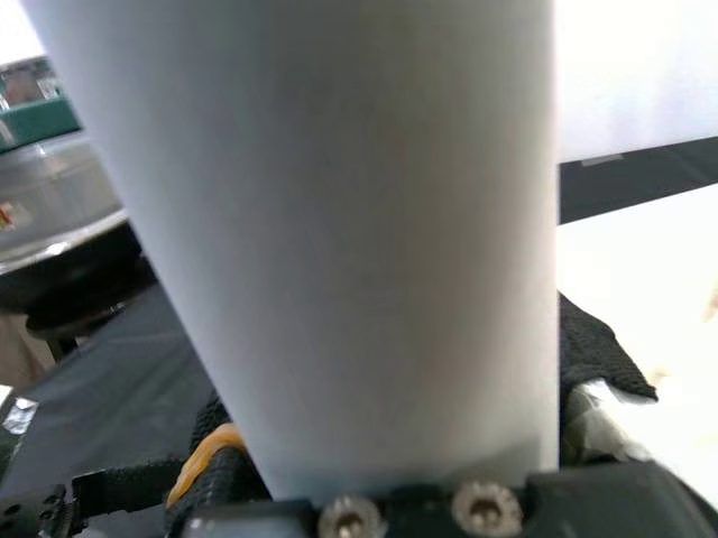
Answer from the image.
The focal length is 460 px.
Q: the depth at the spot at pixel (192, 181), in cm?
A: about 4.5 centimeters
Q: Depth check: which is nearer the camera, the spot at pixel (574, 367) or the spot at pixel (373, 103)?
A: the spot at pixel (373, 103)
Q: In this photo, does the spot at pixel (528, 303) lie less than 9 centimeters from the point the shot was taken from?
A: yes
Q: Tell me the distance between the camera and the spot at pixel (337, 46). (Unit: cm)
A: about 3.8 centimeters
